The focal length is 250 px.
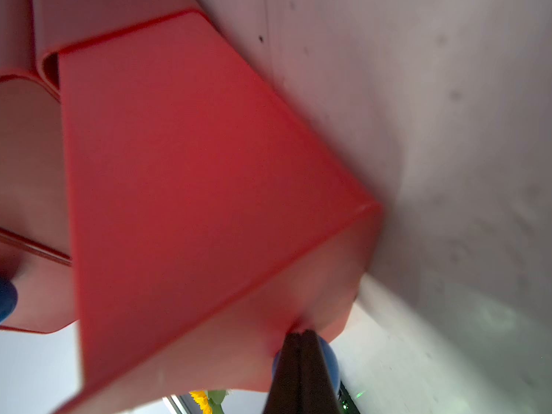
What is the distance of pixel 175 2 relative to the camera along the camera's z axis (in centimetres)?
11.3

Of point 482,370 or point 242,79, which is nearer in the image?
point 482,370

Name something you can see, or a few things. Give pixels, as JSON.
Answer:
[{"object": "open bottom drawer", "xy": [193, 171]}, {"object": "blue knob", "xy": [328, 362]}]

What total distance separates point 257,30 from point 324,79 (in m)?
0.041

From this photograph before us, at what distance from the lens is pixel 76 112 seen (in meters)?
0.085

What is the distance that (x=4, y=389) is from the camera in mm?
626

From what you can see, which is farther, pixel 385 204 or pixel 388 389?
pixel 388 389

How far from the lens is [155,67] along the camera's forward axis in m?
0.093

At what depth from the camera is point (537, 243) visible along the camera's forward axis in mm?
29

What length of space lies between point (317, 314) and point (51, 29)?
0.150 m

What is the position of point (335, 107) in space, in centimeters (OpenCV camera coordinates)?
(1.5, -2.3, 6.1)

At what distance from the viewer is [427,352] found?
73mm

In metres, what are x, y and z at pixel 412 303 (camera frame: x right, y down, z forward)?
(0.039, 0.026, 0.068)

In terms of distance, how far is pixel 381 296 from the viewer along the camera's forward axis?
88 mm

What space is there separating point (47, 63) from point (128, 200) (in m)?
0.085

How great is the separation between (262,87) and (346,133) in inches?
1.47

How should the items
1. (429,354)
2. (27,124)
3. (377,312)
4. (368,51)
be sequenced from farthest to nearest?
(27,124) → (377,312) → (429,354) → (368,51)

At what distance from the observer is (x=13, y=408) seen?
63.2cm
